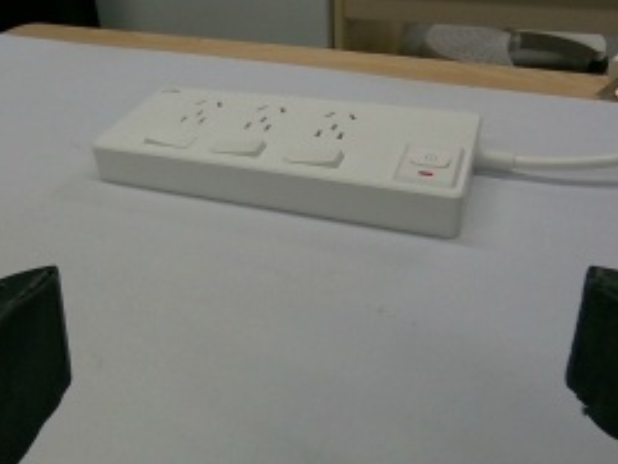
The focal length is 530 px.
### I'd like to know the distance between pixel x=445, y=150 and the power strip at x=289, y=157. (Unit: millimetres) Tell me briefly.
Somewhere around 79 millimeters.

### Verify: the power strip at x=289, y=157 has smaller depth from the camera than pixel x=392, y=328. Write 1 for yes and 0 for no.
0

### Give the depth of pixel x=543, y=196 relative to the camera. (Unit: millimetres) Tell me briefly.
Its depth is about 286 millimeters.

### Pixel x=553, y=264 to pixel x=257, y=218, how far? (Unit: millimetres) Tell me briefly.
I get 143 millimeters.

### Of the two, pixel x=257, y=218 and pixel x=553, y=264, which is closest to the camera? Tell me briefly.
Should be pixel x=553, y=264.

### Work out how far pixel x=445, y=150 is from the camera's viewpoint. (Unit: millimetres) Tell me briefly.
276 millimeters from the camera.

